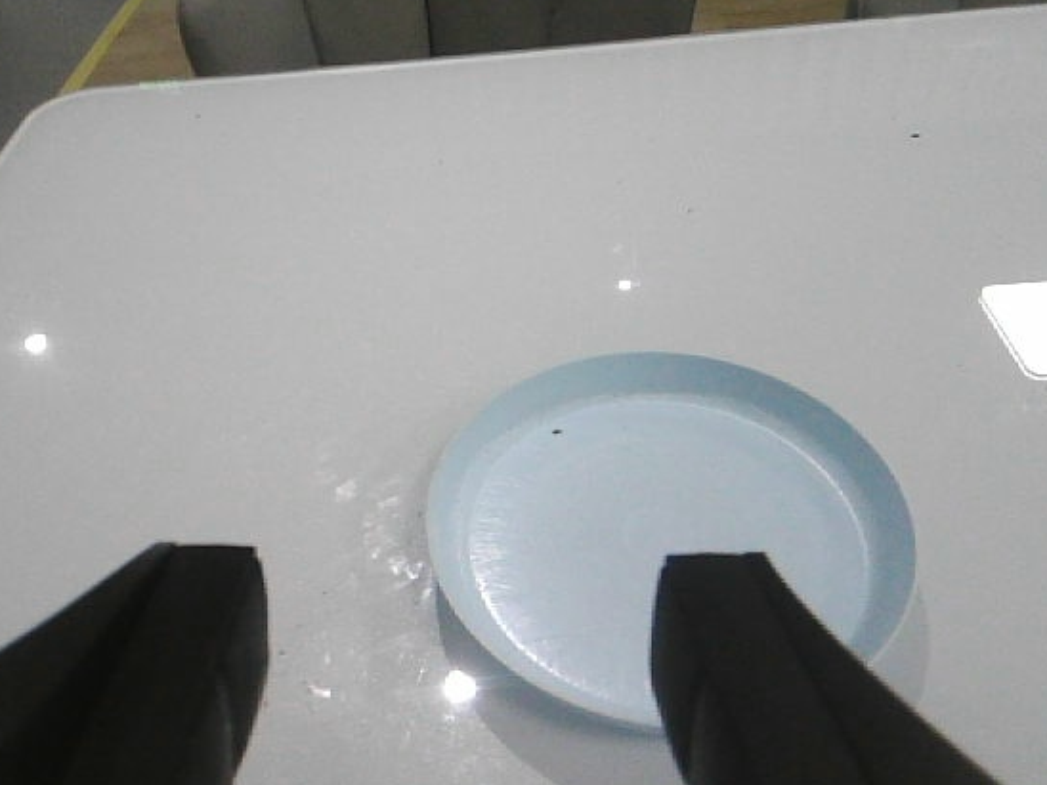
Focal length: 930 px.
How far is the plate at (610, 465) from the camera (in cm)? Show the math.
Actual size ~ 18.4 cm
Opposite edges: (450, 600), (879, 457)
Size in the image = sqrt((879 - 450)**2 + (600 - 457)**2) = 452 px
Depth = focal length * actual size / size in the image = 930 * 18.4 / 452 = 37.9 cm
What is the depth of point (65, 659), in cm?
8.3
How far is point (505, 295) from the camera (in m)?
0.512
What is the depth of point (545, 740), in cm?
32.3
